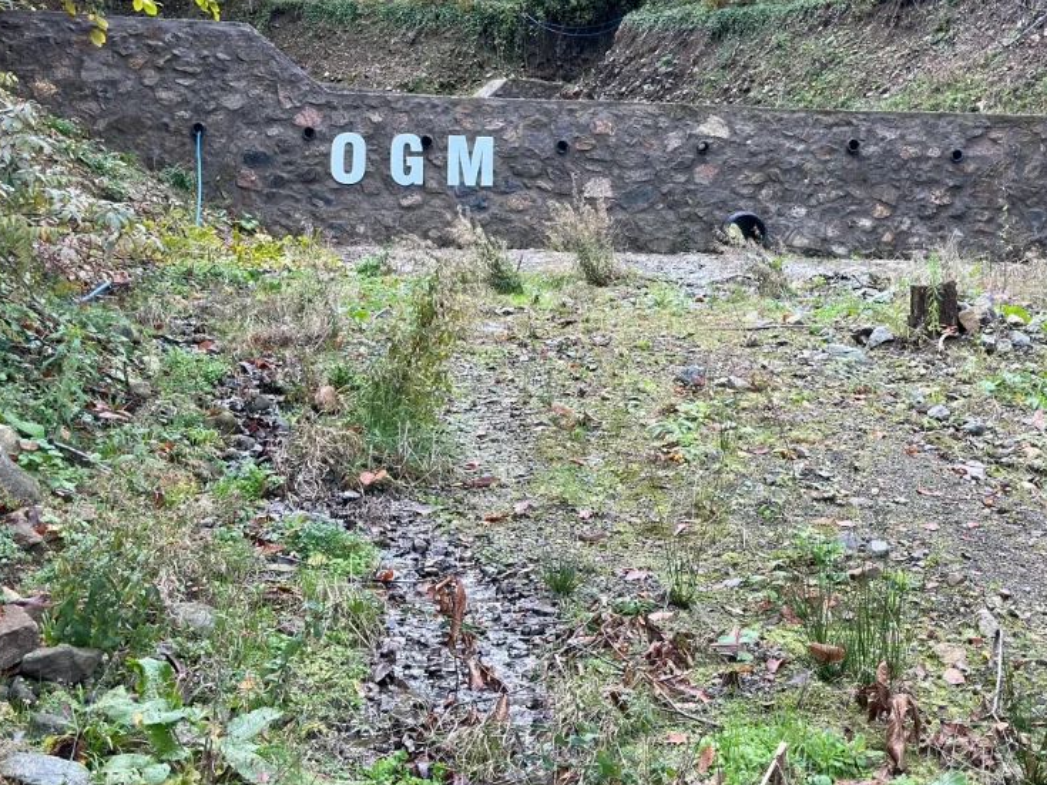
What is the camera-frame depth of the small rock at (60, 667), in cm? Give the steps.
Edge pixels: (21, 658), (100, 670)
Actual span across the view ≈ 18.0 cm
Span in the image = √((100 - 21)² + (670 - 658)²) = 80 px
Focal length ≈ 1350 px
Distance from the camera = focal length × actual span / span in the image = 1350 × 18.0 / 80 = 303.8 cm
